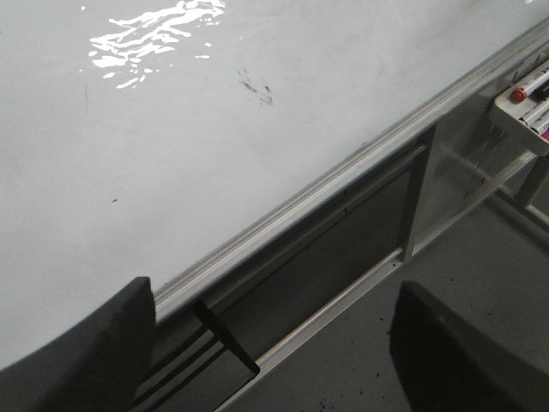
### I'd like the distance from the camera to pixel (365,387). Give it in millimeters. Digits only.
1019

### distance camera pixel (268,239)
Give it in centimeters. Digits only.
30.7

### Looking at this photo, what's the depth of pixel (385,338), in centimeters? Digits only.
107.7

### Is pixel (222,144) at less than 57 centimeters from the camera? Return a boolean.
True

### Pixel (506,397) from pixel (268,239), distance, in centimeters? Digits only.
24.5

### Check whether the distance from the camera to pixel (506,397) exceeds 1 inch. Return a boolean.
True

